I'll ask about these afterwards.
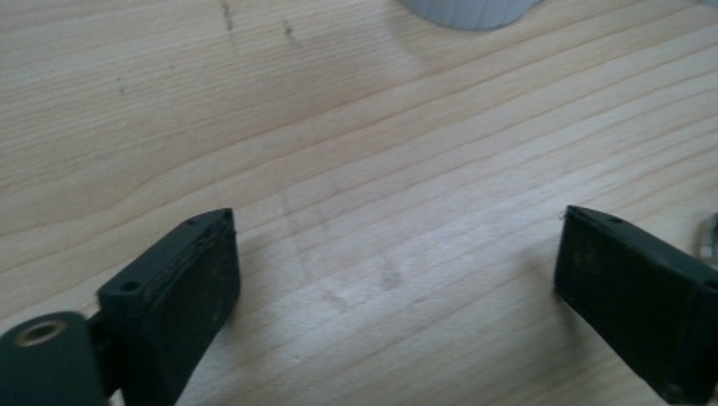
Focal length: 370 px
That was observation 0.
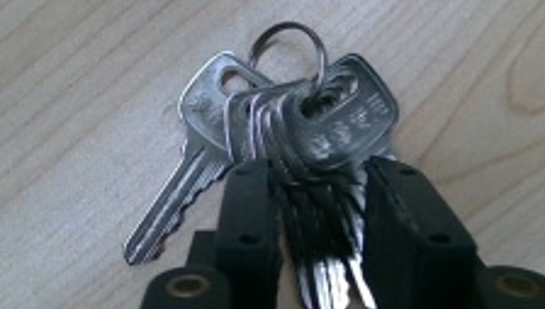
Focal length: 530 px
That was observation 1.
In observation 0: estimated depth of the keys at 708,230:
106 millimetres
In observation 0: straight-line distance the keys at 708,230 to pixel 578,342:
54 millimetres
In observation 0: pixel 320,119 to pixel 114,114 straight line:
72 millimetres
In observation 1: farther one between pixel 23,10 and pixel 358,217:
pixel 23,10
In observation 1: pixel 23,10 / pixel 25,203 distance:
45 millimetres
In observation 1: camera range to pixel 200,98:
118 millimetres
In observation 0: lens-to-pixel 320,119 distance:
125 millimetres
